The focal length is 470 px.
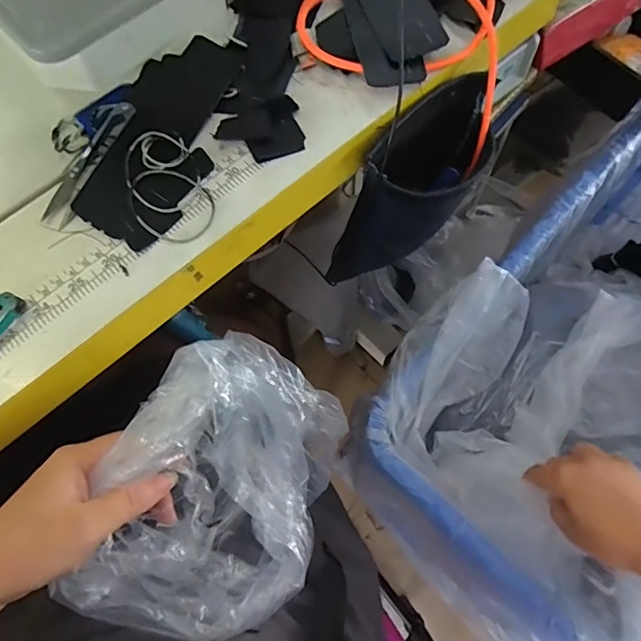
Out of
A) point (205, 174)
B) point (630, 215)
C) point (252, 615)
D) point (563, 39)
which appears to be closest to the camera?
point (252, 615)

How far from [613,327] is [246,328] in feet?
2.037

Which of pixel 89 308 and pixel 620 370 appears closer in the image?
pixel 89 308

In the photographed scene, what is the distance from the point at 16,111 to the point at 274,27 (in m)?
0.204

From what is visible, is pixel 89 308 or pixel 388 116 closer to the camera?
pixel 89 308

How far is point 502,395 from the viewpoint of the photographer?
50.5 cm

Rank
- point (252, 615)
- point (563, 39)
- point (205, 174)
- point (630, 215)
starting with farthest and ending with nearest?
1. point (630, 215)
2. point (563, 39)
3. point (205, 174)
4. point (252, 615)

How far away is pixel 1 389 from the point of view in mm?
276

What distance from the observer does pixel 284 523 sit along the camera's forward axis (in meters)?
0.315

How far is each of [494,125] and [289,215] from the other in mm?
547

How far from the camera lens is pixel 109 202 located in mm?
319

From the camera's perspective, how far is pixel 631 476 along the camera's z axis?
13.91 inches

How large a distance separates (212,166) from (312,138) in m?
0.074

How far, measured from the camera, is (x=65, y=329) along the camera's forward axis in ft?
0.958

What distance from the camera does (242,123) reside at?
1.123ft

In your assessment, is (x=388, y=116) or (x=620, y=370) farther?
(x=620, y=370)

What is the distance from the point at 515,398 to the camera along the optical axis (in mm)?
506

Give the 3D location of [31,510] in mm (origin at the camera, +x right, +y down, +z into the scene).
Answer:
(-156, 103, 254)

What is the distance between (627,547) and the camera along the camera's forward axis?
0.314 metres

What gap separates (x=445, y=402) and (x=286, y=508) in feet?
0.806

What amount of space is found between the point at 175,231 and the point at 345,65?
18.0 centimetres

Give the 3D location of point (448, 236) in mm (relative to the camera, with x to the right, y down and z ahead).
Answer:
(225, -146, 823)

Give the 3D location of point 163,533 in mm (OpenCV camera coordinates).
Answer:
(-102, 139, 306)
